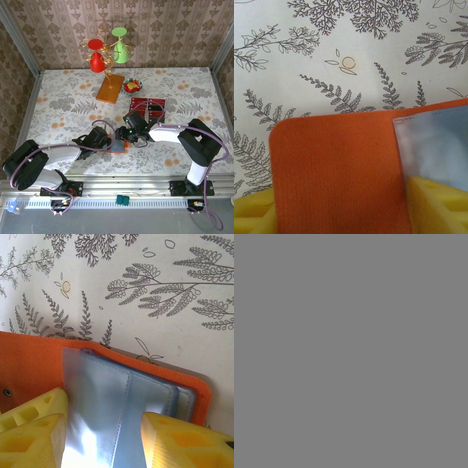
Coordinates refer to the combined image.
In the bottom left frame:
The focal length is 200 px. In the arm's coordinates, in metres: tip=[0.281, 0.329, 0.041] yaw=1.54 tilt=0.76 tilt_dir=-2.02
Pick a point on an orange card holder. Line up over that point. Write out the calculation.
Orange card holder: at (34, 360)
Going straight down, the gripper lands at: (121, 410)
Error right in the image: about -0.066 m
Error up in the image: about 0.020 m
Image right, in the arm's axes = (cos(yaw), sin(yaw)) = (cos(1.54), sin(1.54)) = (0.031, 1.000)
Image up, in the arm's axes = (-sin(yaw), cos(yaw)) = (-1.000, 0.031)
Move = error right * image right + error up * image up = -0.066 * (0.031, 1.000) + 0.020 * (-1.000, 0.031) = (-0.022, -0.065) m
New position = tip + move = (0.281, 0.329) + (-0.022, -0.065) = (0.259, 0.264) m
Length of the move = sqrt((-0.022)^2 + (-0.065)^2) = 0.069 m
Lined up already (within 0.02 m)? 0.069 >= 0.02, so no
